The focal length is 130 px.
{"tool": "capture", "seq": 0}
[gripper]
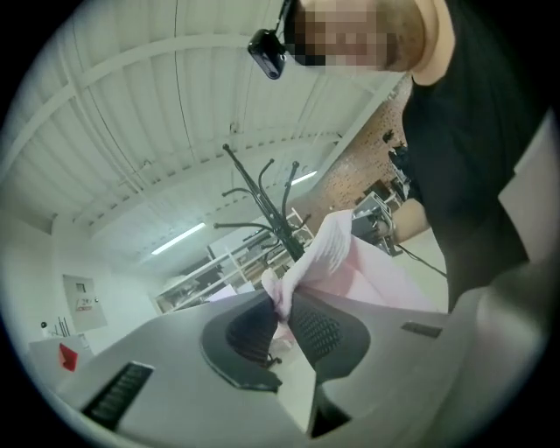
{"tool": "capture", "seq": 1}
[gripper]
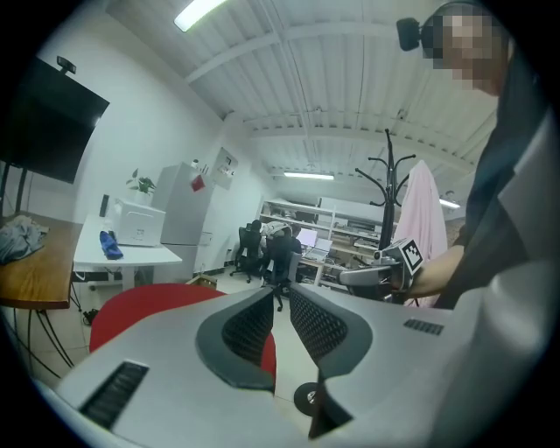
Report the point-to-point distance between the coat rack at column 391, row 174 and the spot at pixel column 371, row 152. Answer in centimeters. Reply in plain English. The actual distance between the coat rack at column 391, row 174 and the spot at pixel column 371, row 152 is close to 206 cm.
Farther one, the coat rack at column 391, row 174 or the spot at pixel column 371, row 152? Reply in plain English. Of the coat rack at column 391, row 174 and the spot at pixel column 371, row 152, the one farther from the camera is the spot at pixel column 371, row 152.
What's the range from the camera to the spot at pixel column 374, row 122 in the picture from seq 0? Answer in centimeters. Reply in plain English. Relative to the camera, the spot at pixel column 374, row 122 in the picture from seq 0 sits at a depth of 215 cm.
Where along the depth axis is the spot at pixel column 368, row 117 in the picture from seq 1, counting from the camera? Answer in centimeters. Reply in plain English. The estimated depth of the spot at pixel column 368, row 117 in the picture from seq 1 from the camera is 132 cm.
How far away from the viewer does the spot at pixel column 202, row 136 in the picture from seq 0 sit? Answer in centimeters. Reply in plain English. The range from the camera to the spot at pixel column 202, row 136 in the picture from seq 0 is 125 cm.
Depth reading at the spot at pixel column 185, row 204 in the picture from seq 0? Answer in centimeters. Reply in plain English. From where the picture was taken, the spot at pixel column 185, row 204 in the picture from seq 0 is about 201 cm away.
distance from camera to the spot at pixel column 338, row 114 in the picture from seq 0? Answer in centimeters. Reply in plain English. The camera is separated from the spot at pixel column 338, row 114 in the picture from seq 0 by 222 cm.
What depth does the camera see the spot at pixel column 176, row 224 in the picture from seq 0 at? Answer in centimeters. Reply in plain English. In camera coordinates, the spot at pixel column 176, row 224 in the picture from seq 0 has a depth of 224 cm.
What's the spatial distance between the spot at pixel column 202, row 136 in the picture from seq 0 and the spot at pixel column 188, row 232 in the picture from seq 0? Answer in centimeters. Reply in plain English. The distance separating the spot at pixel column 202, row 136 in the picture from seq 0 and the spot at pixel column 188, row 232 in the picture from seq 0 is roughly 160 cm.
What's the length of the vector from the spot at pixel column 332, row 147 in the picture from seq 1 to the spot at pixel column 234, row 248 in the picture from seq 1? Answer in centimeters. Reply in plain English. The direct distance between the spot at pixel column 332, row 147 in the picture from seq 1 and the spot at pixel column 234, row 248 in the picture from seq 1 works out to 282 cm.
